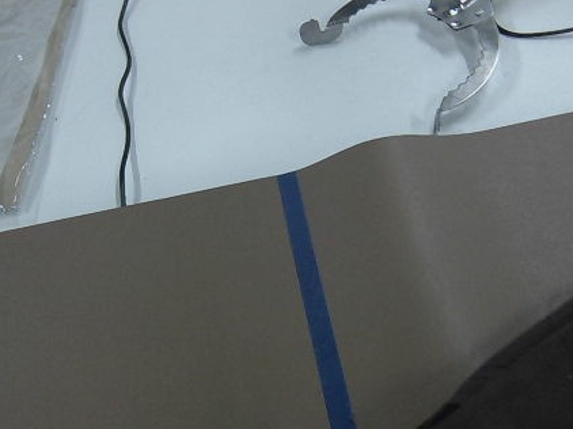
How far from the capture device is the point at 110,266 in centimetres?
30.5

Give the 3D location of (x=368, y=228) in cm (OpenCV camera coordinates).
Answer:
(3.9, 0.7, 30.0)

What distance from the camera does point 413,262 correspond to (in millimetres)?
288

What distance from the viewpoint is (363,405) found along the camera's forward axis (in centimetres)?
25.5

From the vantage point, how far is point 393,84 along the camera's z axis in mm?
494

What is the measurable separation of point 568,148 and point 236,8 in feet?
1.126

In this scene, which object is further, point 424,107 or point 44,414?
point 424,107

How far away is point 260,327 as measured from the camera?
0.279 metres

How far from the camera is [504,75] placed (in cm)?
49.0

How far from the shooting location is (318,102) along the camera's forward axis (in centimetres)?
49.3

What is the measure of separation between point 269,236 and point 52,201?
23.0cm

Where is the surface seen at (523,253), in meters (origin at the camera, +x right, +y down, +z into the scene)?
(0.108, 0.018, 0.285)

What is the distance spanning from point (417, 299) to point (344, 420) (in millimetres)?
63

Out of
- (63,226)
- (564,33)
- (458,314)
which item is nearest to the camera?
(458,314)

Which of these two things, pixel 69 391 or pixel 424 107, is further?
pixel 424 107

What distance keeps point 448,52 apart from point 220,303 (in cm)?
31.7

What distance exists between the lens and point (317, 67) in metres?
0.514

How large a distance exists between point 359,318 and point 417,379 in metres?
0.036

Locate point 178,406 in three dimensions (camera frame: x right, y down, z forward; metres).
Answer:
(-0.046, 0.081, 0.264)

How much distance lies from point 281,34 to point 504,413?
1.266ft

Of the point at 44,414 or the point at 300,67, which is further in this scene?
the point at 300,67

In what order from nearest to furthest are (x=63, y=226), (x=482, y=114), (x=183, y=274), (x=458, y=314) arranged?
(x=458, y=314)
(x=183, y=274)
(x=63, y=226)
(x=482, y=114)

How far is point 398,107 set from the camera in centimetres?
48.0
